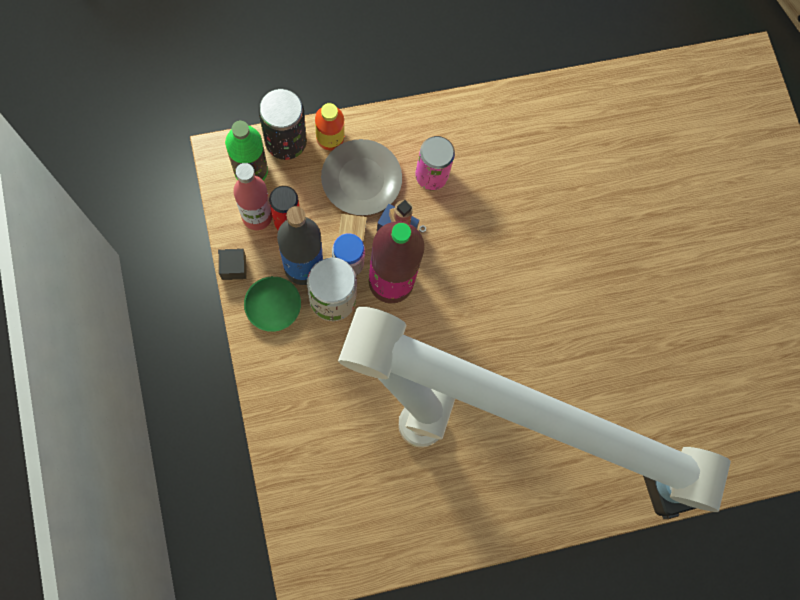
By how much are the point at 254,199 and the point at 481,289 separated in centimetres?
47.0

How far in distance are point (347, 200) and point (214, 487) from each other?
0.912 meters

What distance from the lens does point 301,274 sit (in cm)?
167.1

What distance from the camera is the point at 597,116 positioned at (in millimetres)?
1870

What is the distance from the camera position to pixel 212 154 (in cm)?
179.8

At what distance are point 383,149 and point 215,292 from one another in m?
0.803

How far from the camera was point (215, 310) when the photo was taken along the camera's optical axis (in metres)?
2.395

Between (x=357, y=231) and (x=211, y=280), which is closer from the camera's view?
(x=357, y=231)

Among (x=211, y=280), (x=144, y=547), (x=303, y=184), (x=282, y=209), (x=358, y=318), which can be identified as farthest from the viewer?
(x=211, y=280)

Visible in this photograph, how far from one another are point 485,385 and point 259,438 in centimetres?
67.0

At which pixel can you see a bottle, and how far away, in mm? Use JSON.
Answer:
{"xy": [329, 127], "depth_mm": 1726}

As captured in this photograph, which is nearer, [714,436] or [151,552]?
[714,436]

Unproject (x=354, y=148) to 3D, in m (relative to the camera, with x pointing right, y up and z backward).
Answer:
(-0.090, 0.301, -1.807)

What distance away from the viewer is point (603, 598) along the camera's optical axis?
2.283m

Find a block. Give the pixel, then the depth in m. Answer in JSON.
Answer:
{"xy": [232, 264], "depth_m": 1.699}

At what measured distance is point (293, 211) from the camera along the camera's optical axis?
4.806 feet

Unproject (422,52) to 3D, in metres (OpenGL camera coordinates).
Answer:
(0.065, 0.711, -2.611)

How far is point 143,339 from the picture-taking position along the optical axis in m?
2.365

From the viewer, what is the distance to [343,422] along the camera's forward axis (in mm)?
1689
